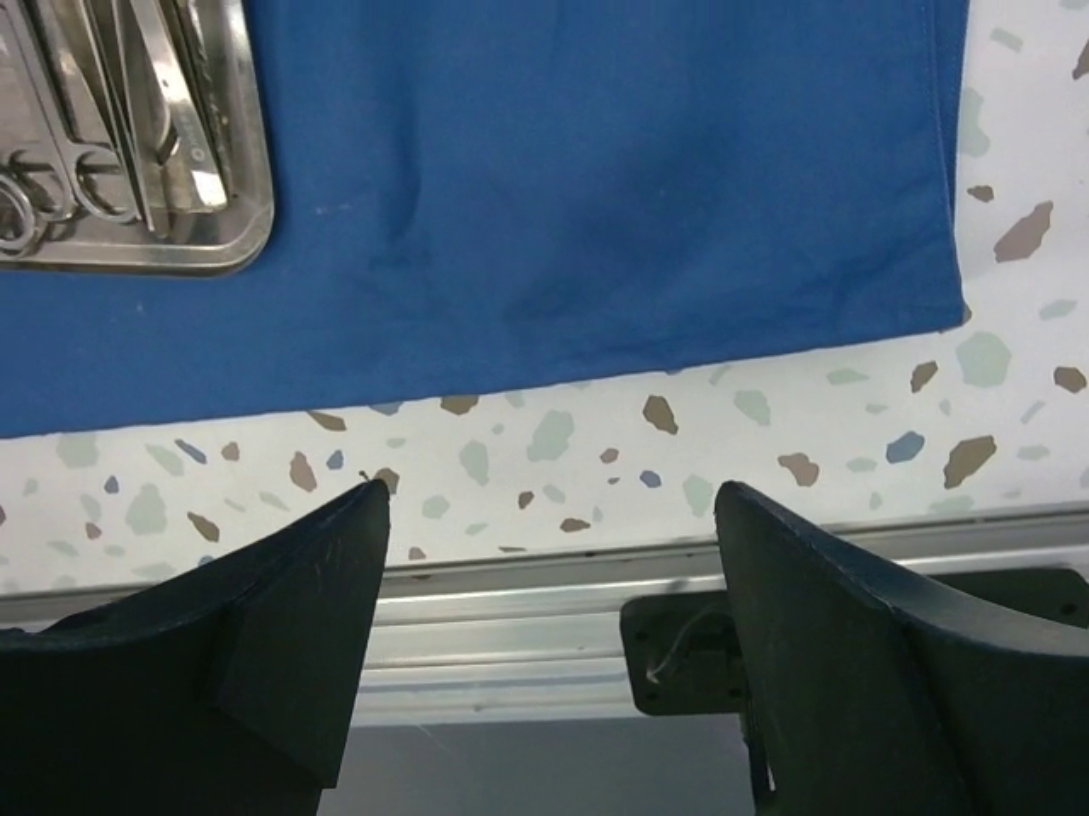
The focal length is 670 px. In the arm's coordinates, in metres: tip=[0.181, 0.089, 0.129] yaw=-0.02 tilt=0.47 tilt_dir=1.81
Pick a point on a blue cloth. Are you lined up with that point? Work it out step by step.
Blue cloth: pixel (538, 191)
Going straight down, the gripper lands at: (592, 346)
Error right in the picture ≈ -0.020 m
Error up in the picture ≈ 0.055 m
Picture right, in the arm's axes = (cos(yaw), sin(yaw)) = (cos(-0.02), sin(-0.02)) = (1.000, -0.020)
Picture up, in the arm's axes = (-sin(yaw), cos(yaw)) = (0.020, 1.000)
Move = error right × picture right + error up × picture up = -0.020 × (1.000, -0.020) + 0.055 × (0.020, 1.000) = (-0.019, 0.055) m
Goal = tip + move = (0.181, 0.089) + (-0.019, 0.055) = (0.162, 0.144) m
Length of the move = √((-0.019)² + 0.055²) = 0.058 m
Lined up (within 0.02 m)? 0.058 ≥ 0.02, so no
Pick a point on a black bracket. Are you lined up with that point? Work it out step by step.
Black bracket: pixel (683, 650)
Going straight down, the gripper lands at: (592, 346)
Error right in the picture ≈ 0.046 m
Error up in the picture ≈ -0.152 m
Picture right, in the arm's axes = (cos(yaw), sin(yaw)) = (cos(-0.02), sin(-0.02)) = (1.000, -0.020)
Picture up, in the arm's axes = (-sin(yaw), cos(yaw)) = (0.020, 1.000)
Move = error right × picture right + error up × picture up = 0.046 × (1.000, -0.020) + (-0.152) × (0.020, 1.000) = (0.043, -0.153) m
Goal = tip + move = (0.181, 0.089) + (0.043, -0.153) = (0.224, -0.064) m
Length of the move = √(0.043² + (-0.153)²) = 0.159 m
Lined up (within 0.02 m)? 0.159 ≥ 0.02, so no
